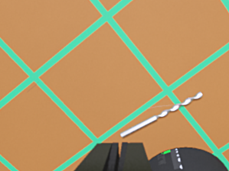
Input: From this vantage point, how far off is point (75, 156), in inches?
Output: I'd say 7.6 inches.
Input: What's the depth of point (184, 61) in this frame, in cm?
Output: Roughly 16.9 centimetres.
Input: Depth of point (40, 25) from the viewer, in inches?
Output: Roughly 6.6 inches.
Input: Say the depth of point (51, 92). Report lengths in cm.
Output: 18.0 centimetres.
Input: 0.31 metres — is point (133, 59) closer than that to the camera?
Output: yes
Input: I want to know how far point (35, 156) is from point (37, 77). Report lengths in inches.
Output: approx 2.1 inches
